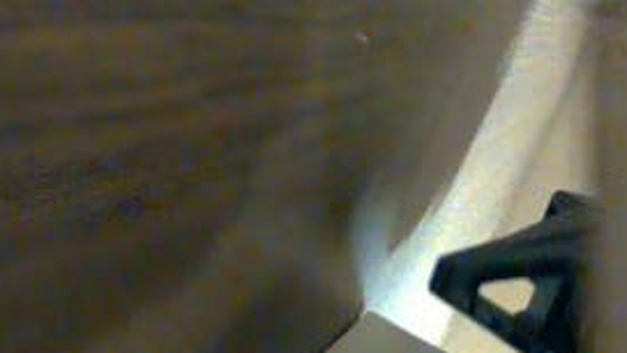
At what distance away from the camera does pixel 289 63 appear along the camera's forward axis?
0.125 meters

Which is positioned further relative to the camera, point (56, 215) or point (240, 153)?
point (240, 153)

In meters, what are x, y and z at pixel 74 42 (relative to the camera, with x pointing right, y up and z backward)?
(-0.024, 0.013, -0.074)

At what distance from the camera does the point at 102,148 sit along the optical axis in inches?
3.37

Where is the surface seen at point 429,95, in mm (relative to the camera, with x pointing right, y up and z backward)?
(33, 23, -222)

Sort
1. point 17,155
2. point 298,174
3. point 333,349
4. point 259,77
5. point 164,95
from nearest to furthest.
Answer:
point 17,155
point 164,95
point 259,77
point 298,174
point 333,349

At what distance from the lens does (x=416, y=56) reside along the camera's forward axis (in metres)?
0.193

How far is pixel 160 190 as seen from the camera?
102 millimetres

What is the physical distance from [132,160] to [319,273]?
0.109 meters

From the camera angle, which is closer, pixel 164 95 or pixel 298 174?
pixel 164 95

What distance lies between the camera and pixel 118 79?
83 millimetres

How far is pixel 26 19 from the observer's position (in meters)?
0.066

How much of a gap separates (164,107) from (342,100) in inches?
2.68

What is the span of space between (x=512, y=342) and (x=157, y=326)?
7.99 inches

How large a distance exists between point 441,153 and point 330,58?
14.0cm

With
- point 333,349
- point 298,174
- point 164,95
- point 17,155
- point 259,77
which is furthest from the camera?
point 333,349

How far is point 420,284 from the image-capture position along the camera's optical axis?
357mm

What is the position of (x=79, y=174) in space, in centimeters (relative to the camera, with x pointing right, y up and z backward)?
(-2.7, 0.0, -8.3)

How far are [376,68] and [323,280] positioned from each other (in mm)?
63

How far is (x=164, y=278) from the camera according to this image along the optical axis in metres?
0.114

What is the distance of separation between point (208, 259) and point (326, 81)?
0.137ft

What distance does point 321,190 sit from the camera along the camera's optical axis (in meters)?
0.168

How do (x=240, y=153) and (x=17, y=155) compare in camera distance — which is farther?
(x=240, y=153)
